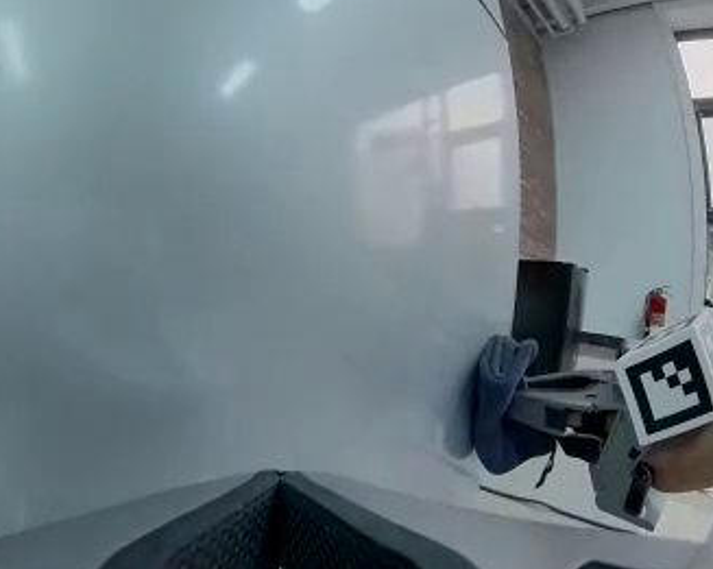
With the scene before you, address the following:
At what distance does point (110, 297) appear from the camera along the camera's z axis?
95 mm

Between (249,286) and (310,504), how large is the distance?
9.0 cm

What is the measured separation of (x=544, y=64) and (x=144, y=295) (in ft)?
11.77

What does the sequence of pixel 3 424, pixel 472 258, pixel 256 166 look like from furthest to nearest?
pixel 472 258 > pixel 256 166 > pixel 3 424

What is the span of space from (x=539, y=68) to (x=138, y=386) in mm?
3396

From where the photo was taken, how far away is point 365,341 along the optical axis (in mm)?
197

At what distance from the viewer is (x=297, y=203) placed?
15.4cm

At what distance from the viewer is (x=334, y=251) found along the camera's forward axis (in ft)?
0.57

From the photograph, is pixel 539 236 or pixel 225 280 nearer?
pixel 225 280

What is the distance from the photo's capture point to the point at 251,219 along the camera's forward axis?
0.14 meters

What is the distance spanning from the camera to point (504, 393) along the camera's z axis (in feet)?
1.01

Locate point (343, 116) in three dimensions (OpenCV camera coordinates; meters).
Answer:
(-0.004, -0.089, 0.169)

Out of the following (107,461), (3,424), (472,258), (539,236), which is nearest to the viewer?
(3,424)

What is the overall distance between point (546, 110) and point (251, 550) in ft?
10.69

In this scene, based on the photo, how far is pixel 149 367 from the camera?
0.351 feet

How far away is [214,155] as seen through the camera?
120mm

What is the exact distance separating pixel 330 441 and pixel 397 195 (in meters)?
0.15

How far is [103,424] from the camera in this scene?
93 millimetres

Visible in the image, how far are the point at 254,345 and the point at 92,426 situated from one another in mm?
76

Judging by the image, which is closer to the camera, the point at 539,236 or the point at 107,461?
the point at 107,461

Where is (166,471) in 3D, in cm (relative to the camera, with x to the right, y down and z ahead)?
(-7.8, 8.1, 11.2)

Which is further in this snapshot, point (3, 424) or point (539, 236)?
point (539, 236)

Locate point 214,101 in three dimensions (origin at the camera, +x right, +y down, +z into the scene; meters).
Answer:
(-0.054, -0.076, 0.117)
